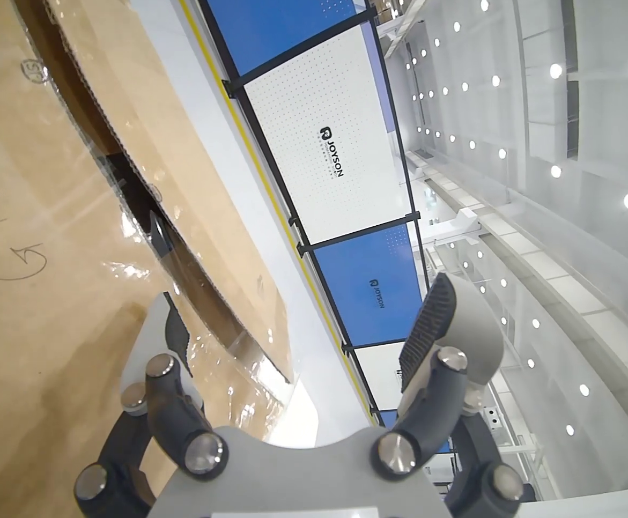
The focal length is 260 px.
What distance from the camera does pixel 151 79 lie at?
0.175 metres

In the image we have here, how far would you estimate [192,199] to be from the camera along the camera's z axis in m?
0.175

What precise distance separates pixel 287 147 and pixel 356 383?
2.883m

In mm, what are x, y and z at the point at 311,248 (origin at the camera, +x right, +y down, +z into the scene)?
(-50, -84, 2688)

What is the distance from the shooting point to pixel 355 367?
3399 millimetres

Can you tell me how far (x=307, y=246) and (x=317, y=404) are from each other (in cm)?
145.2

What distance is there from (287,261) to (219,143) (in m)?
1.065

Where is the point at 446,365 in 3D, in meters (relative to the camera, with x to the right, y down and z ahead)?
(0.036, 0.030, 0.070)

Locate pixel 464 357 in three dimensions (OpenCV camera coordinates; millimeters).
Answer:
(43, 29, 72)

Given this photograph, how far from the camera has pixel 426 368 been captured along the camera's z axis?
0.249ft

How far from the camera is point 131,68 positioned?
15.3 cm

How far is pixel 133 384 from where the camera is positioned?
0.253ft

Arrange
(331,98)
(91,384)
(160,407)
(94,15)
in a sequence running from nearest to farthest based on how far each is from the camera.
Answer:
(160,407) < (91,384) < (94,15) < (331,98)

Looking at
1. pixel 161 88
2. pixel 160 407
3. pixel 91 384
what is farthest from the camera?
pixel 161 88

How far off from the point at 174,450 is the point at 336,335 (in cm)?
308.7

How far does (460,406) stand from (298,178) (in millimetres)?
2418

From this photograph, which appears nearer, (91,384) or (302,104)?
(91,384)

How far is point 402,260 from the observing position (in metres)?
2.570

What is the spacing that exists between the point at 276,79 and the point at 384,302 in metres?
2.350

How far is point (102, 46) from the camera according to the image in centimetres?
13.3

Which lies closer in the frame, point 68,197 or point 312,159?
point 68,197

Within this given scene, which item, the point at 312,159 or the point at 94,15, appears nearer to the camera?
the point at 94,15

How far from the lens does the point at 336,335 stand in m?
3.004
